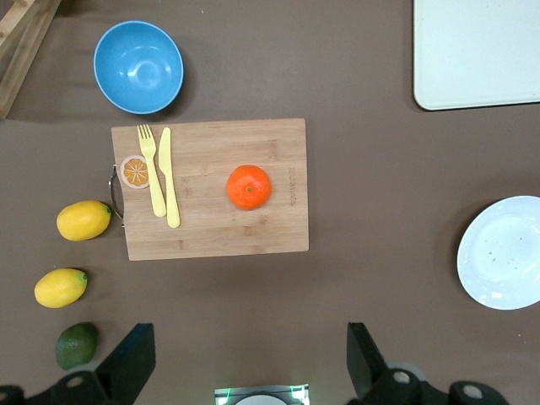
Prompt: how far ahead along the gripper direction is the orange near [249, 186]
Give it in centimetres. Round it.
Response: Approx. 36 centimetres

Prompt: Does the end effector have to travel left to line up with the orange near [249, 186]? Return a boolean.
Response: True

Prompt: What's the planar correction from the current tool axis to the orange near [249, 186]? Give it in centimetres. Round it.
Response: Left: 3 centimetres; up: 6 centimetres

